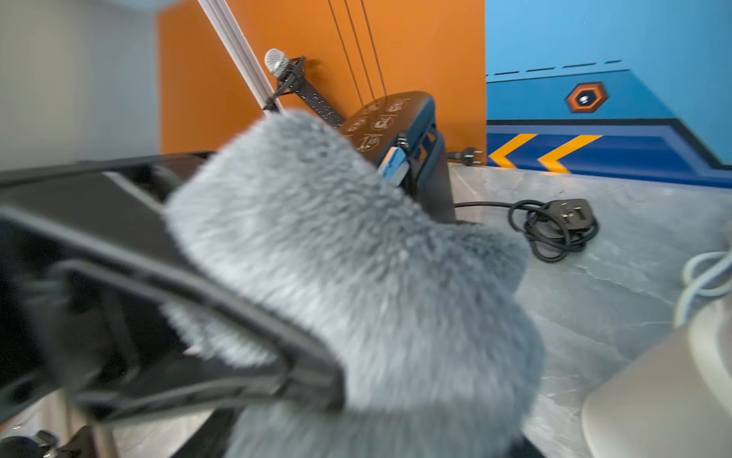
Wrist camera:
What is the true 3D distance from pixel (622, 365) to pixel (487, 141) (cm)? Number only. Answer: 37.6
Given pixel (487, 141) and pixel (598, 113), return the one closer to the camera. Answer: pixel (598, 113)
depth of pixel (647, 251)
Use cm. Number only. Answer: 32.2
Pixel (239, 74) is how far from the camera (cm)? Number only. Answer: 73.8
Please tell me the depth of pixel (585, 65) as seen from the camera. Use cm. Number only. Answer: 35.4
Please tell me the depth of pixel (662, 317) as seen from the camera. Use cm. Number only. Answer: 27.7
